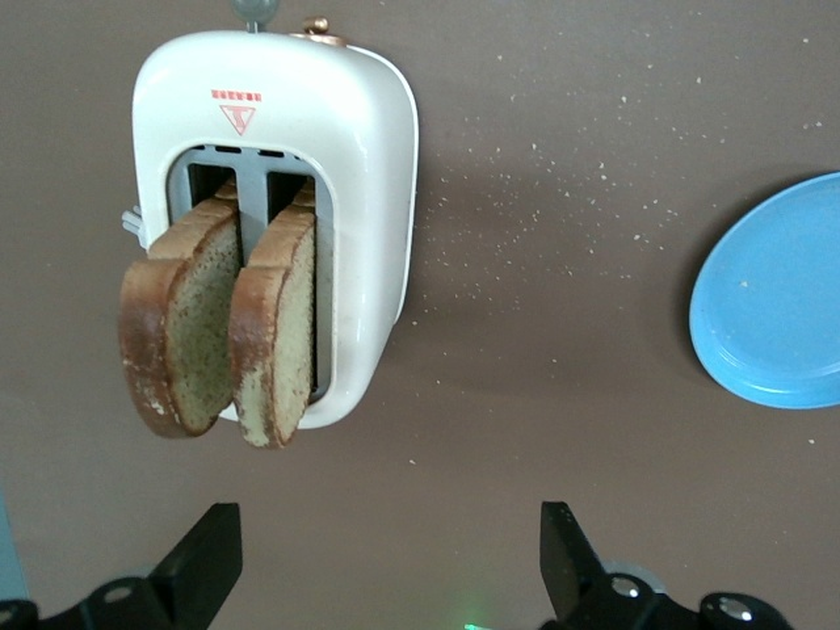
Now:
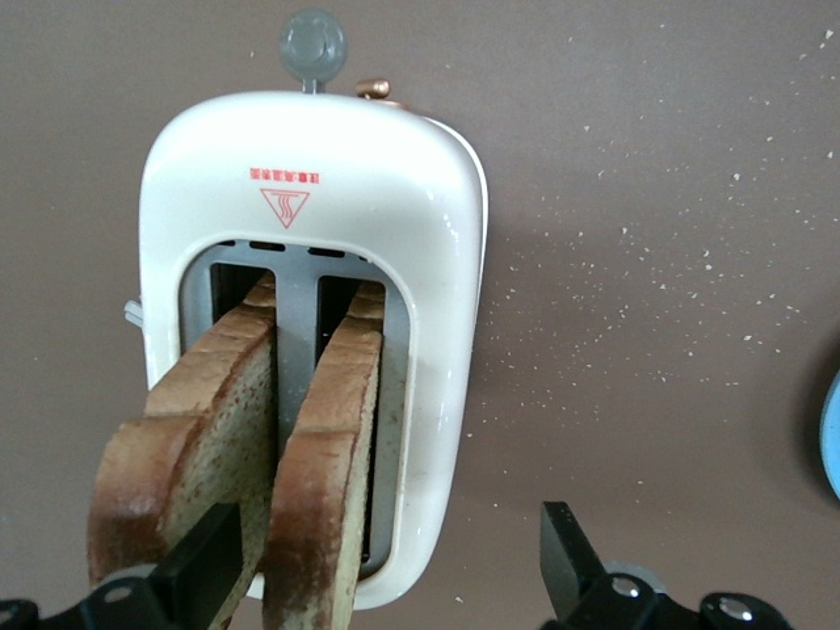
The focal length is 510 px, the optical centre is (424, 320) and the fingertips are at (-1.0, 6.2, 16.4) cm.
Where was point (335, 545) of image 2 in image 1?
[271, 330]
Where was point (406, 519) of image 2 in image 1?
[340, 353]
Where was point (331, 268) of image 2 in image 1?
[275, 165]
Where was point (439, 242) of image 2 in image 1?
[349, 144]
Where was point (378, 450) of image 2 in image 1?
[318, 304]
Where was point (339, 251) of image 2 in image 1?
[279, 152]
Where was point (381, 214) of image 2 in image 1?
[307, 124]
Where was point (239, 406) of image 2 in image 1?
[213, 264]
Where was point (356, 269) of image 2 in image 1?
[293, 166]
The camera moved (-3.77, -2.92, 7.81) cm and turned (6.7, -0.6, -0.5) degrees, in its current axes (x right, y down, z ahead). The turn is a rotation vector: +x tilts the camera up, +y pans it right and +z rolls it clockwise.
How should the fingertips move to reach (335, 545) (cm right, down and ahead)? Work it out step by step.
Match in image 1: (271, 330)
Lens distortion: small
Without the rotation = (271, 330) rotated by (-6.7, 0.6, 0.5) degrees = (275, 389)
Parallax in y = 389 - 545 = -156 px
Pixels from centre = 389 - 320 = 69 px
Depth = (focal length * move down - pixels from centre * move ahead) / parallax = (510 * (-2.92) - 69 * 7.81) / (-156) = (-1489.2 - 538.89) / (-156) = -2028.09 / (-156) = 13.0 cm
Right of the camera = (x - centre x) * depth / focal length = (335 - 424) * 13.0 / 510 = -2.3 cm
Down from the camera = (y - centre y) * depth / focal length = (545 - 320) * 13.0 / 510 = 5.7 cm
From the fingertips = (right, down, depth) - fingertips = (-2.3, 5.7, 13.0) - (-1.0, 6.2, 16.4) = (-1.3, -0.5, -3.4) cm
Is that point where the fingertips would close? maybe
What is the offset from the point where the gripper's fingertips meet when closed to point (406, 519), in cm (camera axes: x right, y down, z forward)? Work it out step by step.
Match in image 1: (340, 353)
Lens distortion: small
Without the rotation = (340, 353) rotated by (-6.7, 0.6, 0.5) degrees = (344, 413)
Parallax in y = 413 - 519 = -106 px
Pixels from centre = 413 - 320 = 93 px
Depth = (focal length * move down - pixels from centre * move ahead) / parallax = (510 * (-2.92) - 93 * 7.81) / (-106) = (-1489.2 - 726.33) / (-106) = -2215.53 / (-106) = 20.9 cm
Right of the camera = (x - centre x) * depth / focal length = (406 - 424) * 20.9 / 510 = -0.7 cm
Down from the camera = (y - centre y) * depth / focal length = (519 - 320) * 20.9 / 510 = 8.2 cm
From the fingertips = (right, down, depth) - fingertips = (-0.7, 8.2, 20.9) - (-1.0, 6.2, 16.4) = (0.3, 2.0, 4.5) cm
Is that point where the fingertips would close? no
